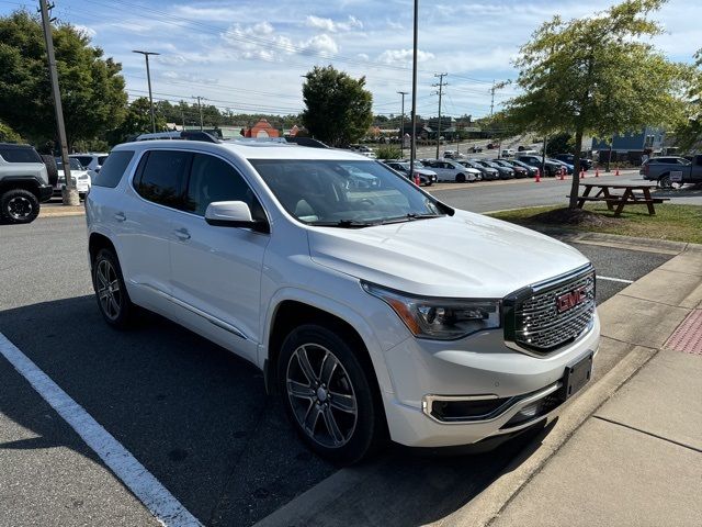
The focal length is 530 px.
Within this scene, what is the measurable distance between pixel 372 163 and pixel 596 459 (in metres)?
2.75

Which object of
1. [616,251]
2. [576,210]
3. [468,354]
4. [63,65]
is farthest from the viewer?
[63,65]

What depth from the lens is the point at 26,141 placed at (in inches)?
1341

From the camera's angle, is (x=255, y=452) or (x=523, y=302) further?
(x=255, y=452)

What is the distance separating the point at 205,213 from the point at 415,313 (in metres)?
1.71

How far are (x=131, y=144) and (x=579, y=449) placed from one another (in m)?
4.55

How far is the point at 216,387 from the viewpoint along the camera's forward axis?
3.95m

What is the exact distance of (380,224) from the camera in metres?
3.42

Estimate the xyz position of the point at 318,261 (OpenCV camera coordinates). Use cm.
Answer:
(-18, -1, 287)

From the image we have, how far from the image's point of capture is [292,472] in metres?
2.93

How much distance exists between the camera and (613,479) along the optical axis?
284cm

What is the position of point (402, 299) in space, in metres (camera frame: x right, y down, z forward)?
(0.24, 0.17, 2.48)

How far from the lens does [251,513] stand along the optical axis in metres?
2.59

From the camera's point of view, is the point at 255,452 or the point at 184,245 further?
the point at 184,245

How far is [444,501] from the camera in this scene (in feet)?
8.76

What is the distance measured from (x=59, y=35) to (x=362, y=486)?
1256 inches

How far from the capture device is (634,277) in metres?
7.25

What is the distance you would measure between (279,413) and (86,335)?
247cm

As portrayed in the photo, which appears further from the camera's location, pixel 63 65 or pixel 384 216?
pixel 63 65

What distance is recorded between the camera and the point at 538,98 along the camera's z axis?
11.9 m

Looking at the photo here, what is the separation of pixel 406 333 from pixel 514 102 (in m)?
11.5

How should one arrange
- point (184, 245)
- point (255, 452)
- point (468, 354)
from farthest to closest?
1. point (184, 245)
2. point (255, 452)
3. point (468, 354)

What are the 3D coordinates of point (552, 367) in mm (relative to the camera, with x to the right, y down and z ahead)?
(1007, 519, 2643)
